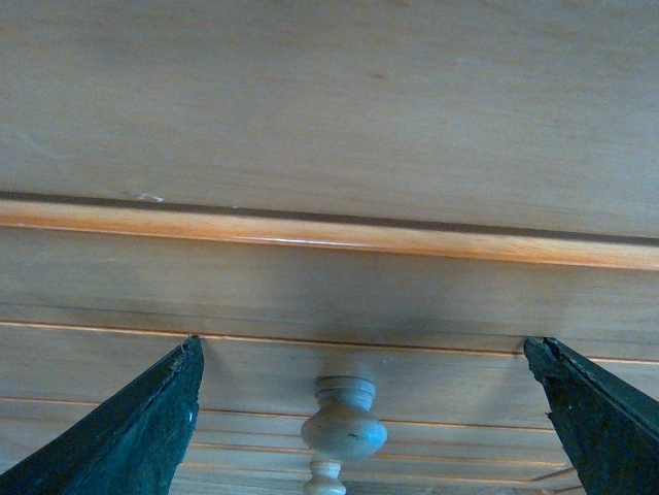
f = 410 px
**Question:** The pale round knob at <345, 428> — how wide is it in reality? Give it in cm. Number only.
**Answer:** 1.9

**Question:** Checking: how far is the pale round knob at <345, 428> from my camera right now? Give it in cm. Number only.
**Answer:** 11.1

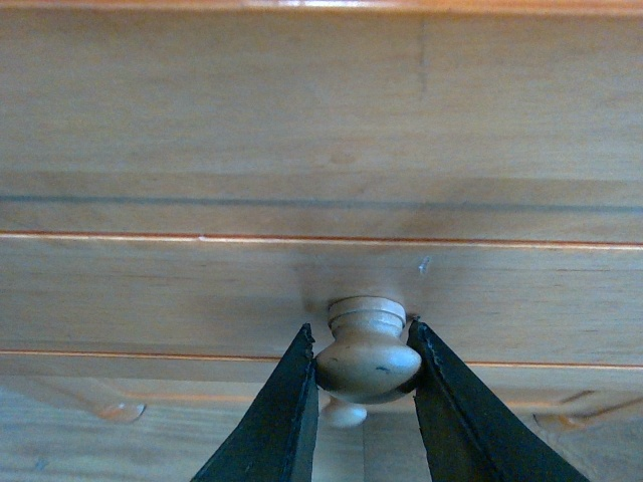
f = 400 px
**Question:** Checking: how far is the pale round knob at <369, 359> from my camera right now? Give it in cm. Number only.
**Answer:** 7.9

